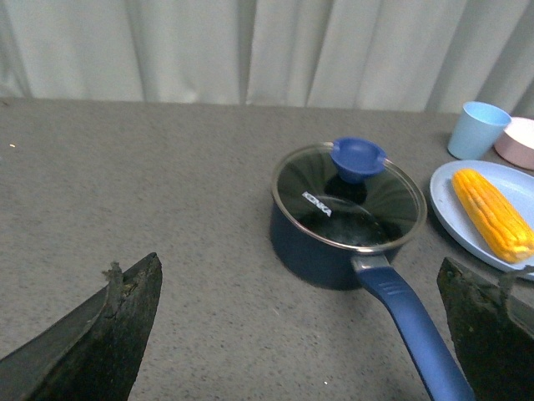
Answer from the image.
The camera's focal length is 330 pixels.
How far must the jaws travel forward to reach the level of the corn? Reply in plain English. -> For the fingertips to be even with the corn, the arm must advance 25.4 centimetres.
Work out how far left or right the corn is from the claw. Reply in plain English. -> The arm's lateral step to align the jaws with the corn is 27.5 centimetres right.
